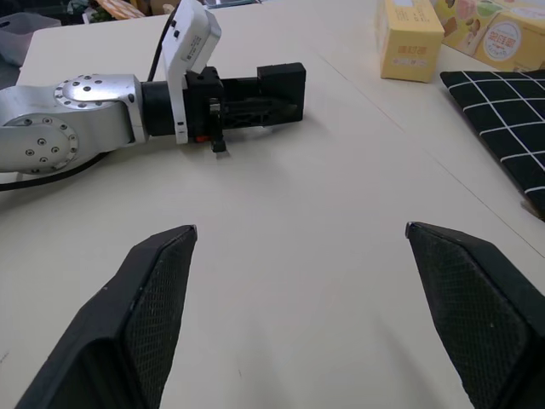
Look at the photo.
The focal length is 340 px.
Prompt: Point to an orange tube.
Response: not found

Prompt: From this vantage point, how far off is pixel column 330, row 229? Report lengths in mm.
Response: 252

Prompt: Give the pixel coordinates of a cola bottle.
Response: not in frame

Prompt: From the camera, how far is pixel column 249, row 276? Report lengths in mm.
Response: 224

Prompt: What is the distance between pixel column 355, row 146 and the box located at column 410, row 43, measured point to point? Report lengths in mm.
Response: 163

